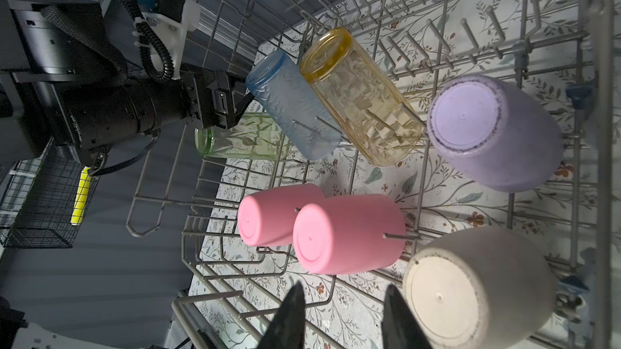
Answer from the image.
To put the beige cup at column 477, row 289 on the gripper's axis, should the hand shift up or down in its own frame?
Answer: down
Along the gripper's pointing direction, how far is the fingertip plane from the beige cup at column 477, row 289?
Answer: roughly 1.3 inches
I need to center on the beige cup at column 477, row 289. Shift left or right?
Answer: right
